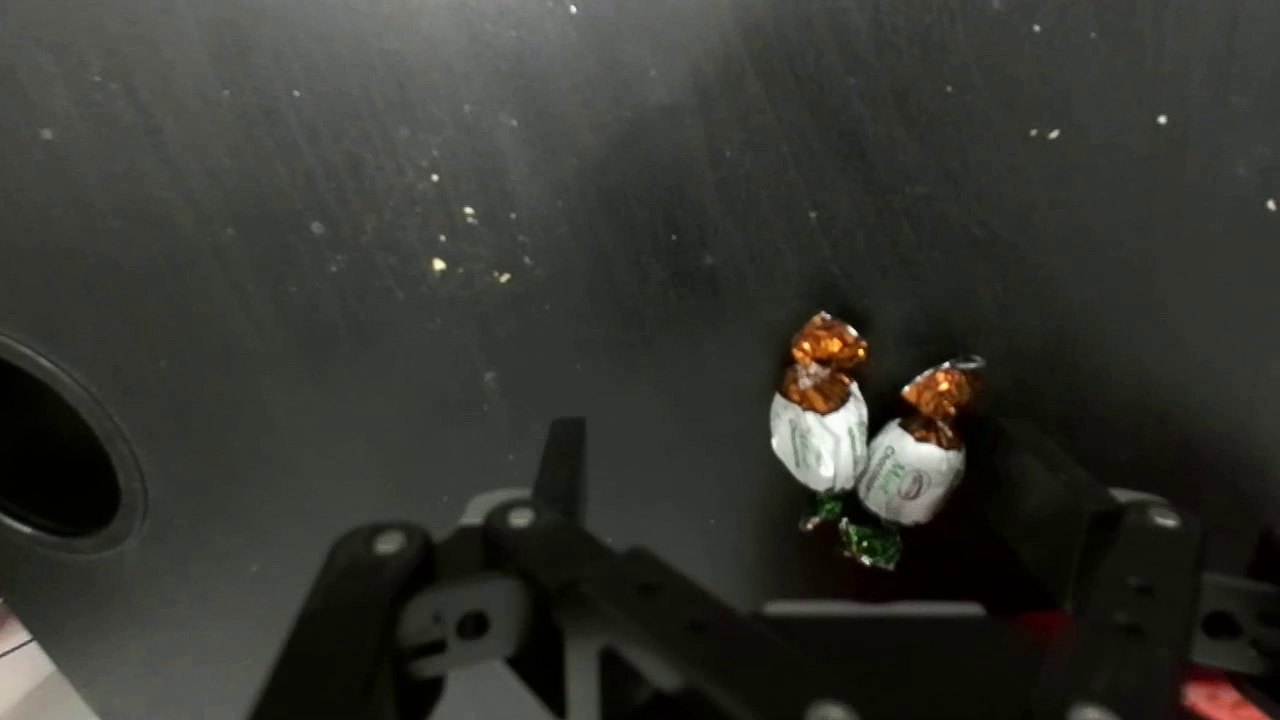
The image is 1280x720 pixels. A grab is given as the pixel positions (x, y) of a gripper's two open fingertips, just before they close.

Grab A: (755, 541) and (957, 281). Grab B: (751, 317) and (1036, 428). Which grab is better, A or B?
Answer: A

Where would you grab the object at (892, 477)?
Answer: [[718, 400], [990, 495]]

